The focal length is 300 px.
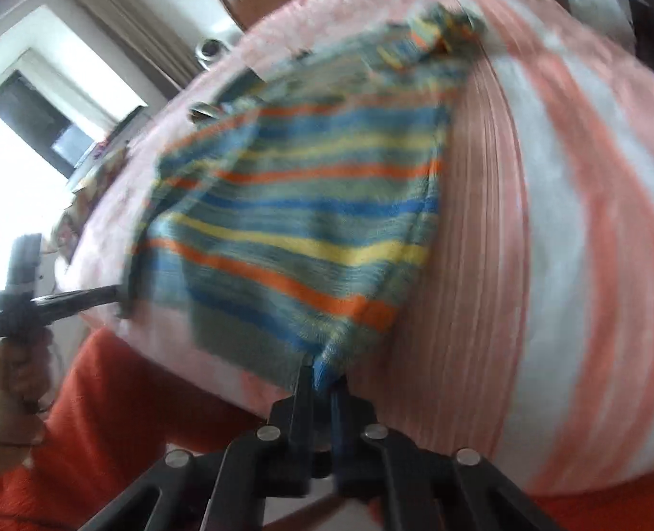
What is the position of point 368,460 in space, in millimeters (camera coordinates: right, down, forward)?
(11, 50, 64)

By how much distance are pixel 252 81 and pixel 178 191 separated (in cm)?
25.9

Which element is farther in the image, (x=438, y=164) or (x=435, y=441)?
(x=438, y=164)

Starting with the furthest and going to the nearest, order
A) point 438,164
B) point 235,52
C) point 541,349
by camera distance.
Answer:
point 235,52 → point 438,164 → point 541,349

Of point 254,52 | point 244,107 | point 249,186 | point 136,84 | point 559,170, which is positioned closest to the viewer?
point 559,170

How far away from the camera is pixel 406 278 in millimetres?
125

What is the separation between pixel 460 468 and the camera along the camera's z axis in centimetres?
5.7

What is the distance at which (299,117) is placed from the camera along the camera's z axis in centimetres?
24.8

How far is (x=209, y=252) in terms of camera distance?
18.7cm

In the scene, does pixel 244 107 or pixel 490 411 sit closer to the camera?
pixel 490 411

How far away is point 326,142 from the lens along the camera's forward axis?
212 millimetres

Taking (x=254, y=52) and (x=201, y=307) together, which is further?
(x=254, y=52)

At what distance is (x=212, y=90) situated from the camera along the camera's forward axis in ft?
2.126

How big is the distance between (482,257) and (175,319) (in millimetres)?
213

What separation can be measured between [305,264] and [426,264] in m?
0.062

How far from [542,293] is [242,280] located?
15.0cm

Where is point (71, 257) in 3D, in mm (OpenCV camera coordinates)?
(-660, -44, 554)

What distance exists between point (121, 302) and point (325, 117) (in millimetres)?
281

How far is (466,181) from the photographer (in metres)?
0.134

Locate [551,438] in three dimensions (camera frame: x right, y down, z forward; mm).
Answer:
(91, 65, 76)

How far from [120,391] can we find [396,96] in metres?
0.489

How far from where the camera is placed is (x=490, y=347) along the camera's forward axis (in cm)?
9.8

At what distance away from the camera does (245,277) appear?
0.538 ft
